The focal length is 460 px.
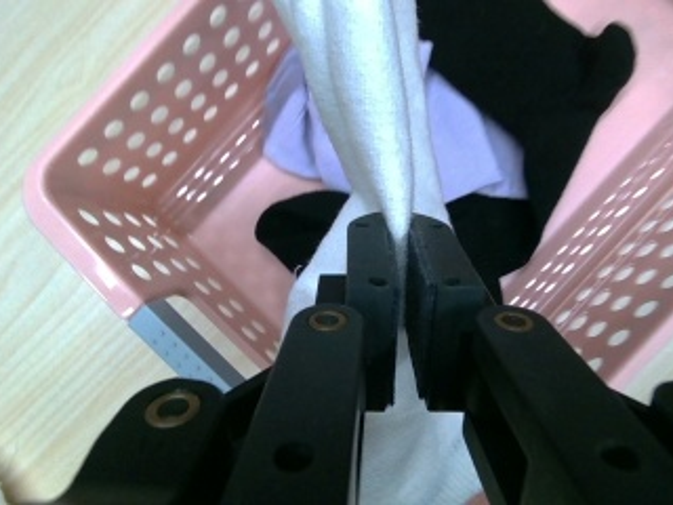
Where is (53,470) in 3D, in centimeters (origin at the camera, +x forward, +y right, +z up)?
(25.8, -15.5, -12.0)

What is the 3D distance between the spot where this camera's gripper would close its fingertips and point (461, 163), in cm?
13.1

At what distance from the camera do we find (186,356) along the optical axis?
16.6 centimetres

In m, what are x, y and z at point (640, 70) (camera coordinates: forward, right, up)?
(0.233, 0.163, 0.098)

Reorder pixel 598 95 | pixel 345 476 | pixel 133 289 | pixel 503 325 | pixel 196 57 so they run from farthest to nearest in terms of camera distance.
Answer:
pixel 598 95, pixel 196 57, pixel 133 289, pixel 503 325, pixel 345 476

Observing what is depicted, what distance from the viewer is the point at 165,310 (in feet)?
0.570

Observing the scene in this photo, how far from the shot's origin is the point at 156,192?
0.243 meters

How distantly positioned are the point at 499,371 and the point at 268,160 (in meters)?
0.202

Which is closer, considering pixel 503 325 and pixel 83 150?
pixel 503 325

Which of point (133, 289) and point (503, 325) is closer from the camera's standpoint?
point (503, 325)

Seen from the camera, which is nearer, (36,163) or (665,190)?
(36,163)

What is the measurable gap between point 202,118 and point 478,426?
198 mm

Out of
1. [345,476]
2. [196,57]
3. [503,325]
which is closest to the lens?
[345,476]

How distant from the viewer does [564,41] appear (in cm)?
22.6

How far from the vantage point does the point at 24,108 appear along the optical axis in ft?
0.856

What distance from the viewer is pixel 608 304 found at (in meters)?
0.191

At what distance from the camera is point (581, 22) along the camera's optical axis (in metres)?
0.236

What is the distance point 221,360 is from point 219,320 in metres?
0.030

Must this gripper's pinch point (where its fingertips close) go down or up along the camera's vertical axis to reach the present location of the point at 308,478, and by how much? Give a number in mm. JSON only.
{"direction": "down", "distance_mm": 17}

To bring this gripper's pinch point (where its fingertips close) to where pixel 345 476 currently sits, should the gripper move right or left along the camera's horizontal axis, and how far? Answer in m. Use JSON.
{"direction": "left", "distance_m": 0.016}

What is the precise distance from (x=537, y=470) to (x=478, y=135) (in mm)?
195

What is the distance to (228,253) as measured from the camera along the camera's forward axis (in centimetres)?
24.8

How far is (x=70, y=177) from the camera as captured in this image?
0.184 meters

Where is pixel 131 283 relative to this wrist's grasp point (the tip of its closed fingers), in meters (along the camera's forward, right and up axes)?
(0.059, -0.092, -0.005)

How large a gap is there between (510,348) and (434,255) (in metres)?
0.028

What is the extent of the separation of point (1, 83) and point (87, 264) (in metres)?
0.166

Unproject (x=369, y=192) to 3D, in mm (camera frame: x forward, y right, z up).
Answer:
(115, 8, 15)
